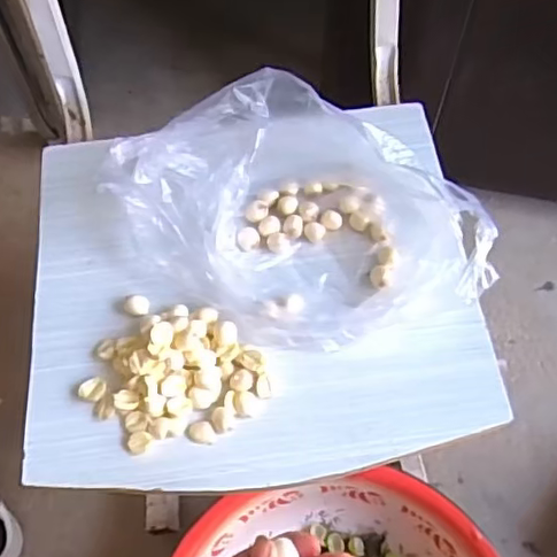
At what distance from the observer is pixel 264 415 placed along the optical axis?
0.46 metres

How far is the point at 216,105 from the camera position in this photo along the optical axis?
471 mm

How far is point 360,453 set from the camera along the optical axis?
446mm

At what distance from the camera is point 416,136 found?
0.56m

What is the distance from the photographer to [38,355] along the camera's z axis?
0.48m

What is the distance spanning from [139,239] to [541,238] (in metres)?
0.62

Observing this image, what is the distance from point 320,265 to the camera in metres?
0.51

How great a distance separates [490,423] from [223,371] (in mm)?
184

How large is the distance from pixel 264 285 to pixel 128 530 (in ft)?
1.42

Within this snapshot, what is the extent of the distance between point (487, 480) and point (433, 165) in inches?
16.11

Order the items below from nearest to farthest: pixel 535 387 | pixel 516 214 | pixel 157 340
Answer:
1. pixel 157 340
2. pixel 535 387
3. pixel 516 214

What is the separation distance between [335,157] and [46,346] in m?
0.26

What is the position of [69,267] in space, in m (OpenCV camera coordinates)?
(-0.162, -0.009, 0.511)

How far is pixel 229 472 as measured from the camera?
441mm

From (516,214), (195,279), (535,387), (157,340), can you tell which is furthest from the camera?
(516,214)

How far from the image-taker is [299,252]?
0.51 m

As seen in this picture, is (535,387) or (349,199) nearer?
(349,199)

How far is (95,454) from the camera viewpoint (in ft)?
1.46

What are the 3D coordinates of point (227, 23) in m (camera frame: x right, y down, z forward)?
(-0.078, -0.393, 1.011)

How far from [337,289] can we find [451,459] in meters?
0.38

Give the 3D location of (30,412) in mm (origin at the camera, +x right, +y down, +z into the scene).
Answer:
(-172, 93, 459)

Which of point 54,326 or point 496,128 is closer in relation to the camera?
point 54,326

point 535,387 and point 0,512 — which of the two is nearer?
point 0,512
